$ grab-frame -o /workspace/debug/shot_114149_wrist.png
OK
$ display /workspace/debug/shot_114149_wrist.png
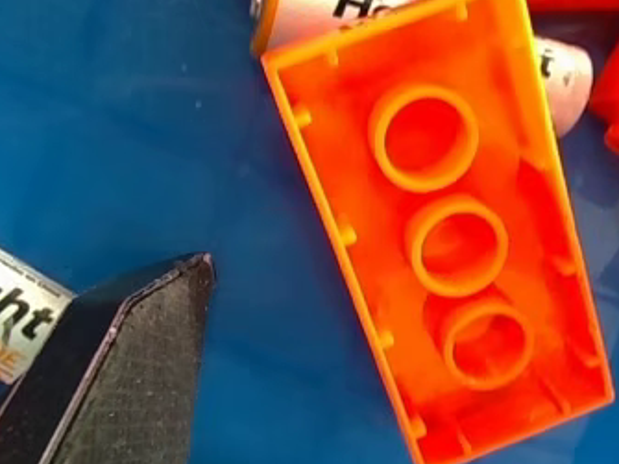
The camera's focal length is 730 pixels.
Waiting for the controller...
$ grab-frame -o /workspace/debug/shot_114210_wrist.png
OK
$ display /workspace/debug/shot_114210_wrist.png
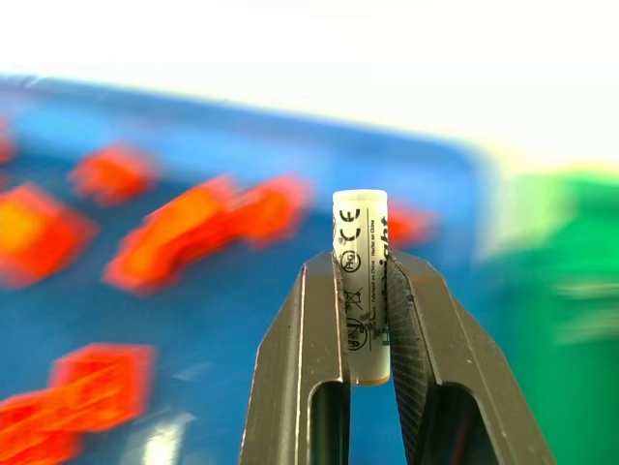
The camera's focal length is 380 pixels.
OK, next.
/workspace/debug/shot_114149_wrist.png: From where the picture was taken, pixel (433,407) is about 107 mm away.
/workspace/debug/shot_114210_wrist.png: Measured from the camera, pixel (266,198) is 204 mm away.
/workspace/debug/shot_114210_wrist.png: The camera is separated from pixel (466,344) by 63 mm.
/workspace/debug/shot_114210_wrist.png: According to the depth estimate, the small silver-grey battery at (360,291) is 91 mm from the camera.
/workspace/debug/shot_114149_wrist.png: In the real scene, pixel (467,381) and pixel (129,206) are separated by 55 mm, point to point.
